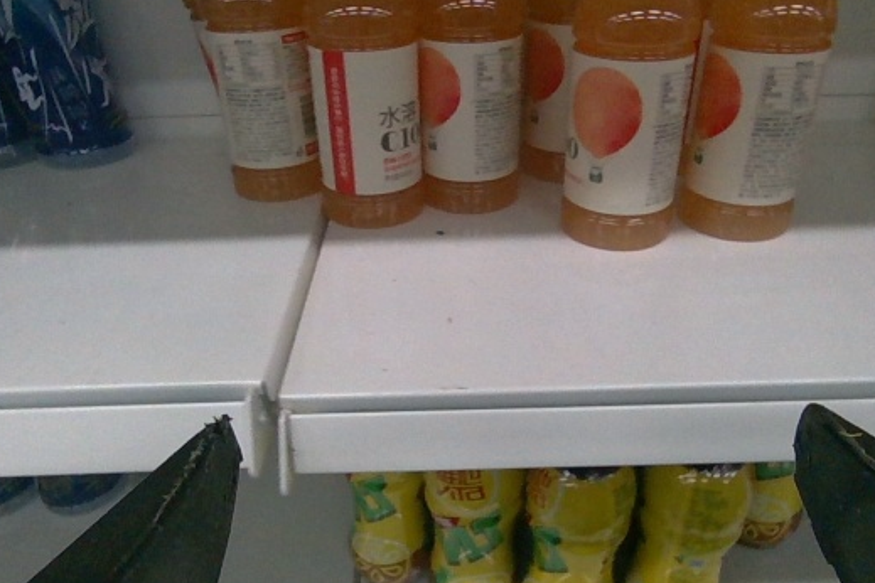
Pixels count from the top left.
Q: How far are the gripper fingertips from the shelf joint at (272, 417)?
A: about 20.2 centimeters
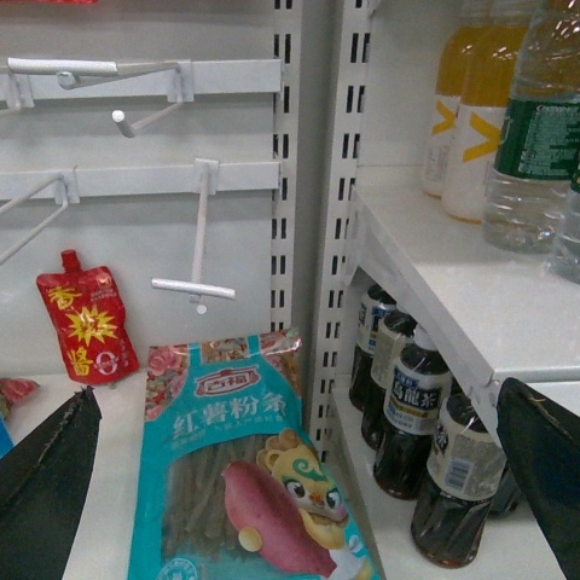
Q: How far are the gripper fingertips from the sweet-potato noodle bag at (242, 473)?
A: about 36.0 centimeters
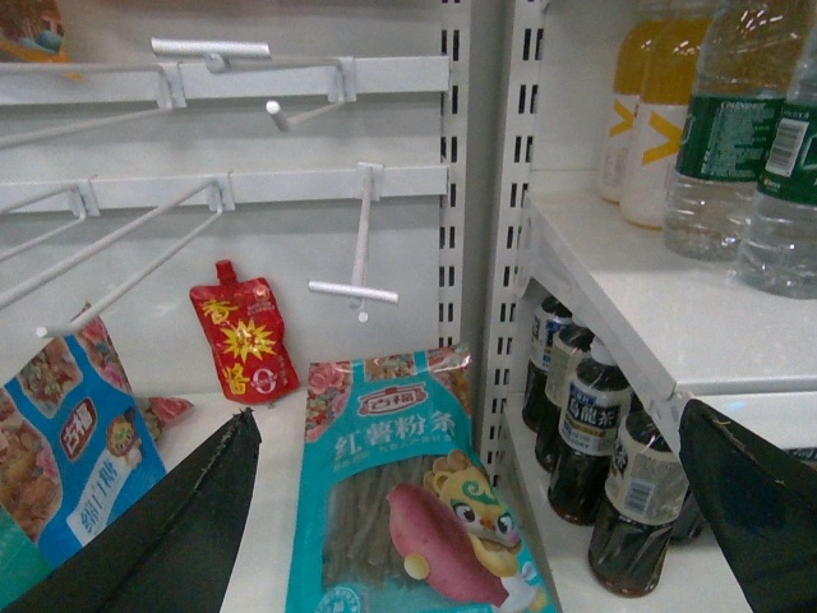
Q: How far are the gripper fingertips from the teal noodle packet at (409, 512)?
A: about 34.3 centimeters
